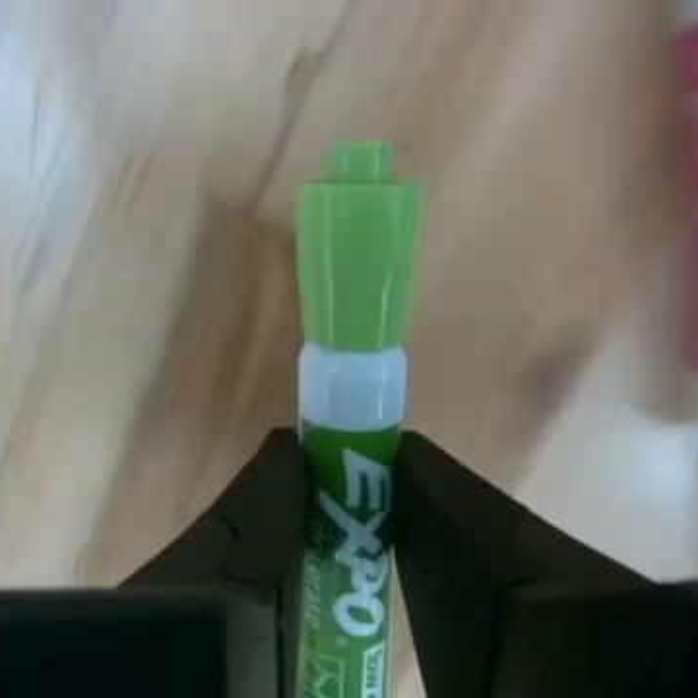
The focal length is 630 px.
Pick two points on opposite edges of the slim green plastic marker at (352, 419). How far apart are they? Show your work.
Physical size ≈ 1.5 cm
Edge pixels: (301, 419), (402, 419)
Apparent size = 402 - 301 = 101 px
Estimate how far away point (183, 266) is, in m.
0.11
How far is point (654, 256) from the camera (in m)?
0.12
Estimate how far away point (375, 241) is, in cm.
8.1
